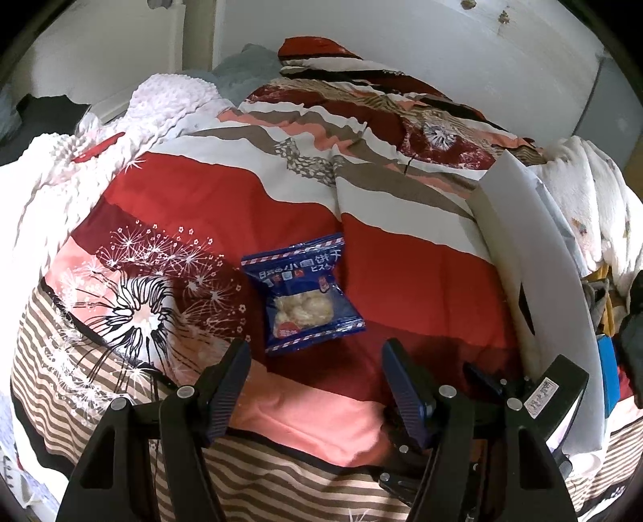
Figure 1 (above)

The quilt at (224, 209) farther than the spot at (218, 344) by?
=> 6.1 centimeters
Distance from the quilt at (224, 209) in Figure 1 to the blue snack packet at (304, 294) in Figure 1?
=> 12.2 centimeters
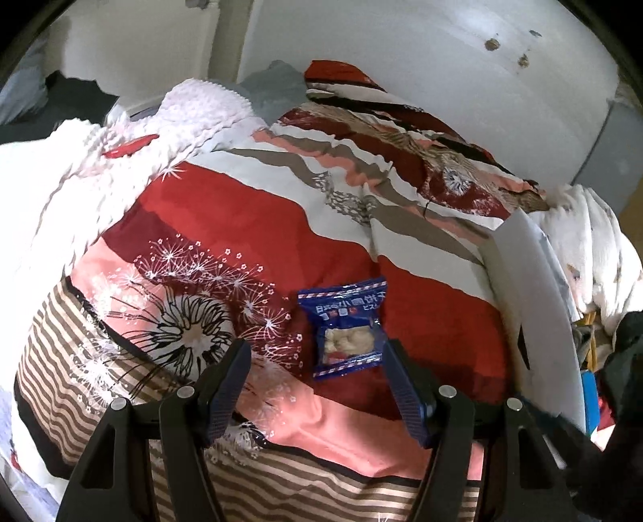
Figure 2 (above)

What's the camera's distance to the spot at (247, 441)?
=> 15.1 centimeters
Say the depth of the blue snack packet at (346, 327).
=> 19.8 centimeters
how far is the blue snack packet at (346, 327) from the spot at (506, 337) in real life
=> 23.5 centimeters
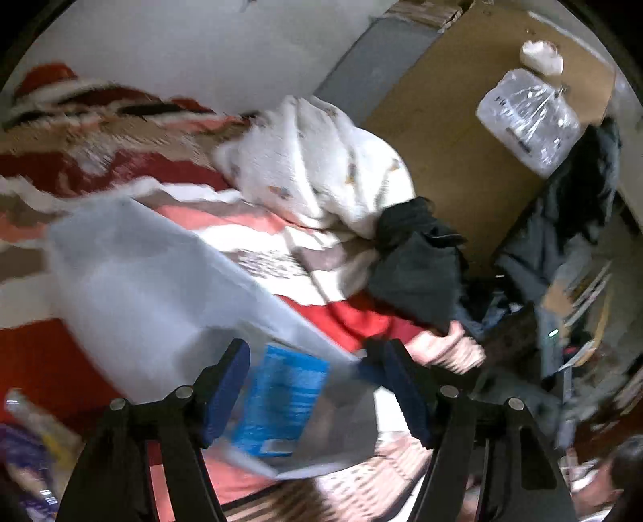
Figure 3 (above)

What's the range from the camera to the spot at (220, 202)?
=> 42.7 centimeters
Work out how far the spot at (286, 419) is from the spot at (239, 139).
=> 55.4 centimeters
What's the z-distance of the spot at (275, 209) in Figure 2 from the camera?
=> 26.7 centimeters
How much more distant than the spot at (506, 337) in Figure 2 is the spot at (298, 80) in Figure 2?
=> 49.1 centimeters
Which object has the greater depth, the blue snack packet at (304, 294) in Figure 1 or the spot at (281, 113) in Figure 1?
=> the spot at (281, 113) in Figure 1
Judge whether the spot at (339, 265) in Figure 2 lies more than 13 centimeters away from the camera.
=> yes
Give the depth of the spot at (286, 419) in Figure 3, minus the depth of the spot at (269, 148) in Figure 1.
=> -12.8 centimeters
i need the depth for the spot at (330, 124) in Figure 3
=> 46.4 centimeters
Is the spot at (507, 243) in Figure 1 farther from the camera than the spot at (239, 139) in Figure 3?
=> no
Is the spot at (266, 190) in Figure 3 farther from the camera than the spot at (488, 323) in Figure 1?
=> yes
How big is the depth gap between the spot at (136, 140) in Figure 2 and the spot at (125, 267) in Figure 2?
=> 8.1 centimeters
